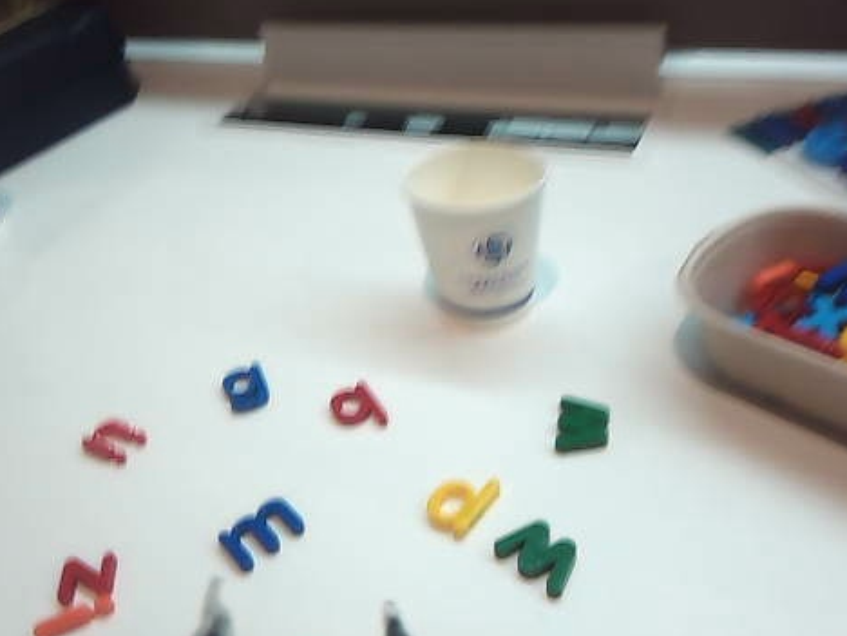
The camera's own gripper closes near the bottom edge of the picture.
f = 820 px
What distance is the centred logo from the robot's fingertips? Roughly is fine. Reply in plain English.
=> The distance from the fingertips to the centred logo is 330 mm.
